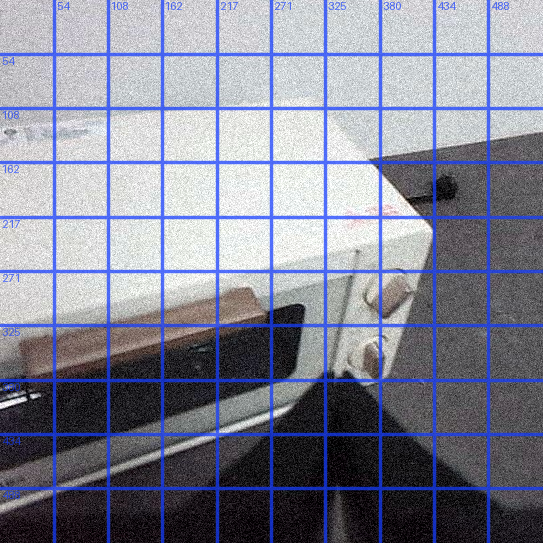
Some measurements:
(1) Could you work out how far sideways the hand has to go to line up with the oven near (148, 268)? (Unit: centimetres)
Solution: Left: 11.4 cm.
